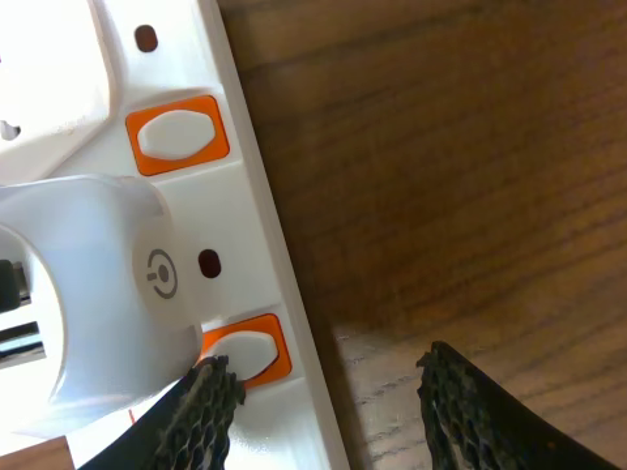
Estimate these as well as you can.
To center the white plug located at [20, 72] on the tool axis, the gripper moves 3 inches left and 3 inches up.
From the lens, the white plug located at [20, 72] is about 4 inches away.
